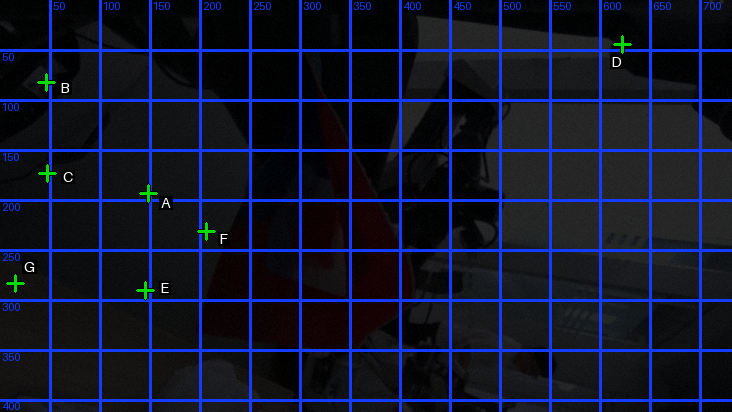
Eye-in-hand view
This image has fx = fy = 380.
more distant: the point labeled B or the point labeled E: the point labeled E
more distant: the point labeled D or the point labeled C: the point labeled C
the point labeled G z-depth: 0.367 m
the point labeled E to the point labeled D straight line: 1.507 m
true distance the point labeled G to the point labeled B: 0.668 m
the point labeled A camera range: 1.295 m
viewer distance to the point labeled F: 1.577 m
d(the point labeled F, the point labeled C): 0.635 m
